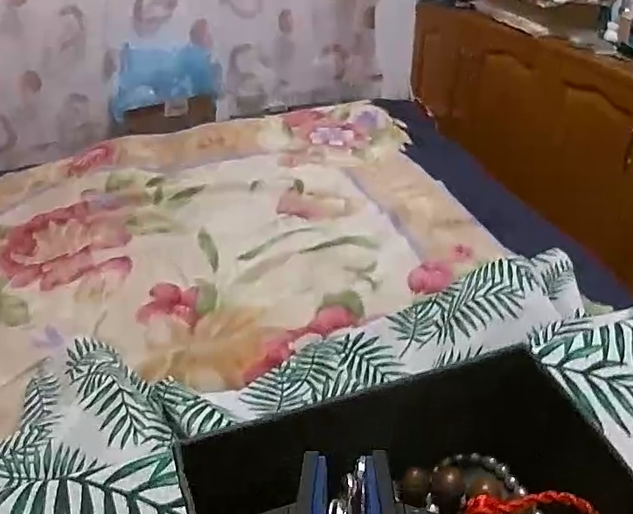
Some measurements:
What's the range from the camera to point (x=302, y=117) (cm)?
131.7 centimetres
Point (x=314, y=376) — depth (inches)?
22.6 inches
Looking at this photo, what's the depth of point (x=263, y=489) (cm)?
16.3 centimetres
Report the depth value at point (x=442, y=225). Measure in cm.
92.1 centimetres
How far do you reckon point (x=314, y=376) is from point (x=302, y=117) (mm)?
884 millimetres
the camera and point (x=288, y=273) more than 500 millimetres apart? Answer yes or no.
yes
